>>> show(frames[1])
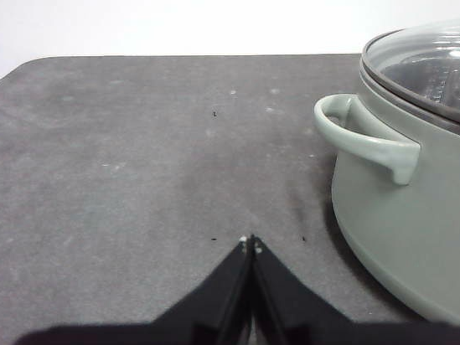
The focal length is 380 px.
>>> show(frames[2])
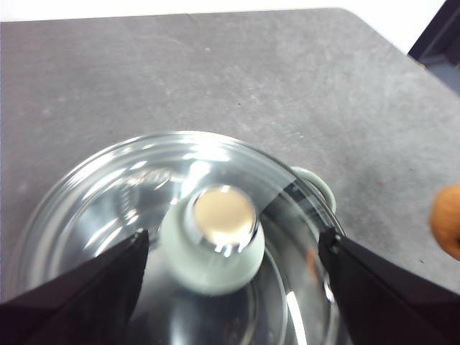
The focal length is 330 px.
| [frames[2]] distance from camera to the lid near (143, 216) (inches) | 12.4 |
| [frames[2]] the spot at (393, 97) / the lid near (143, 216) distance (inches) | 25.4 |
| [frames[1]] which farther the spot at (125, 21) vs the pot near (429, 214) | spot at (125, 21) |
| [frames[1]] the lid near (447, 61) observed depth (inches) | 12.1 |
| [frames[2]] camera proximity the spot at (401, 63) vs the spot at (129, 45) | spot at (129, 45) |
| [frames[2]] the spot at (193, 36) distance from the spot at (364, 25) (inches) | 22.5 |
